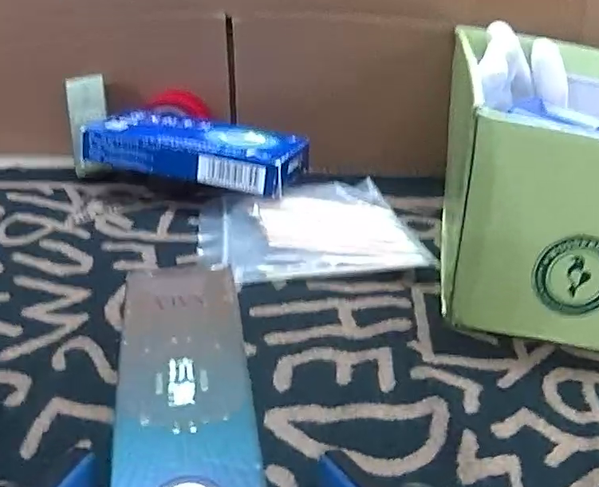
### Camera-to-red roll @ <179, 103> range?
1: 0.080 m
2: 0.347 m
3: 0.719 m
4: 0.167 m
2

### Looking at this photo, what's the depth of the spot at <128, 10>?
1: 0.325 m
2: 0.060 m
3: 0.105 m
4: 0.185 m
1

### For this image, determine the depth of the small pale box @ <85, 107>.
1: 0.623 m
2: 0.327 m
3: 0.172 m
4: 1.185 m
2

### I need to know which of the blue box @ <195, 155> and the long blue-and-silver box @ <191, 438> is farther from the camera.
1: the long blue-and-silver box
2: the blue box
2

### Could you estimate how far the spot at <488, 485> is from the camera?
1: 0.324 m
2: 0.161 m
2

